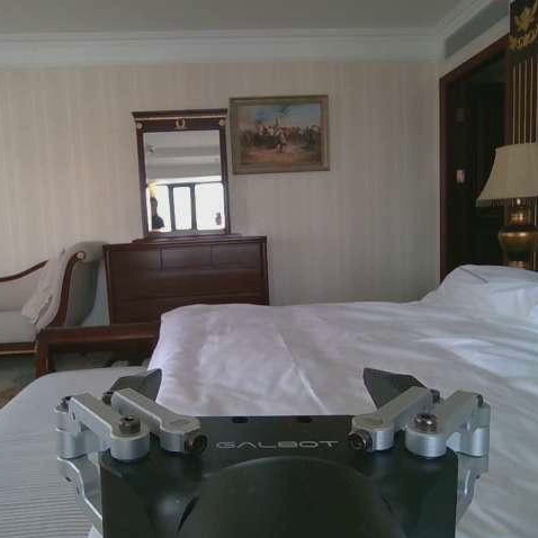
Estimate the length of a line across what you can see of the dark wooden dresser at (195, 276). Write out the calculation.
Actual size ~ 114.1 cm
Opposite edges: (107, 283), (267, 271)
Size in pixels = sqrt((267 - 107)**2 + (283 - 271)**2) = 160 px
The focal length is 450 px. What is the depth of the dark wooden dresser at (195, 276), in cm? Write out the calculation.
Distance from the camera = focal length * actual size / size in pixels = 450 * 114.1 / 160 = 320.9 cm
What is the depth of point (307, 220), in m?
3.705
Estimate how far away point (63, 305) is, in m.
2.869
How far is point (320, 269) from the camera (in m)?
3.752
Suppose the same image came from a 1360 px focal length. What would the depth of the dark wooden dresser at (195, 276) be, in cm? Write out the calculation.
Distance from the camera = focal length * actual size / size in pixels = 1360 * 114.1 / 160 = 969.9 cm
